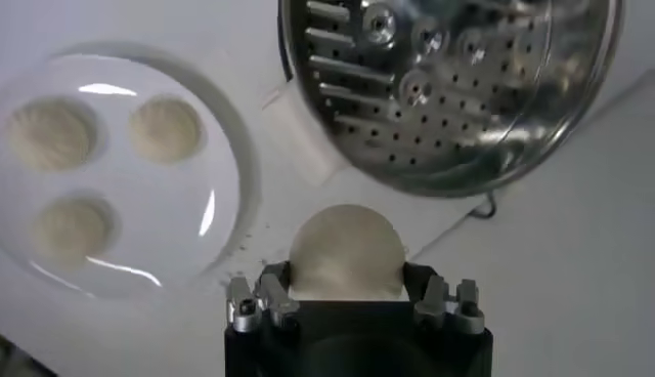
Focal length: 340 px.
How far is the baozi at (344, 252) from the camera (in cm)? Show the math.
Physical span ≈ 7.7 cm
Opposite edges: (290, 252), (404, 252)
Span in the image = 404 − 290 = 114 px
Distance = focal length × physical span ÷ span in the image = 340 × 7.7 ÷ 114 = 23.0 cm
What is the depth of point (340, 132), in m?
0.349
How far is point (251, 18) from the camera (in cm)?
43.3
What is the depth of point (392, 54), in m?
0.341
